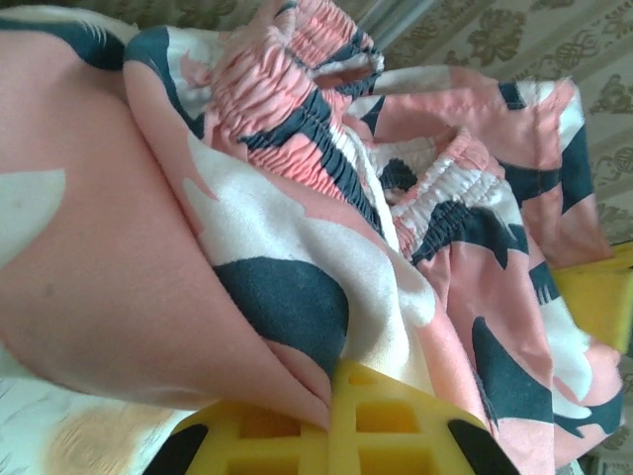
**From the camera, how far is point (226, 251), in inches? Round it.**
3 inches.

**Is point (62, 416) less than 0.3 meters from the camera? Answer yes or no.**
Yes.

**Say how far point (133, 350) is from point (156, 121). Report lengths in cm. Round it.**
5 centimeters.

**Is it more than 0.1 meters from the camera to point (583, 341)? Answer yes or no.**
Yes.

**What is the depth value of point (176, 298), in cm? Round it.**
7 centimeters.

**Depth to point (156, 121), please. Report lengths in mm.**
80 millimeters.

